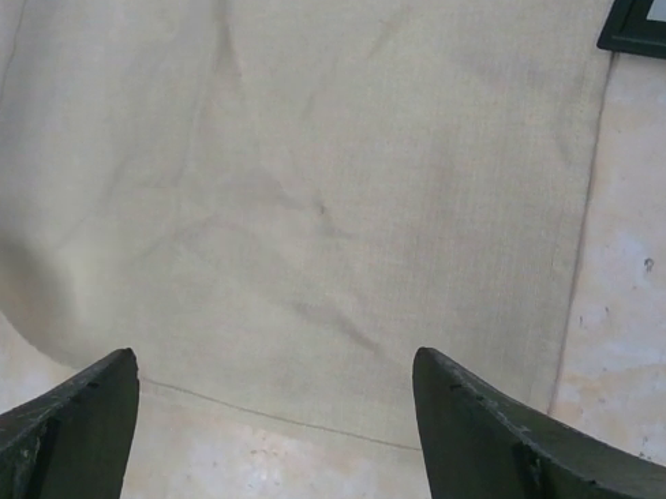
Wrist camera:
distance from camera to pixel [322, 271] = 338 mm
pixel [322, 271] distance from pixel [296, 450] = 102 mm
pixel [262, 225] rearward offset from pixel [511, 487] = 275 mm
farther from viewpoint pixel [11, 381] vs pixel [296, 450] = pixel [11, 381]
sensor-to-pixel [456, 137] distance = 318 mm
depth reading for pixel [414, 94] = 333 mm
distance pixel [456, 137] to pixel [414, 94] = 36 mm
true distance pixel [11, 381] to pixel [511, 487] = 454 mm
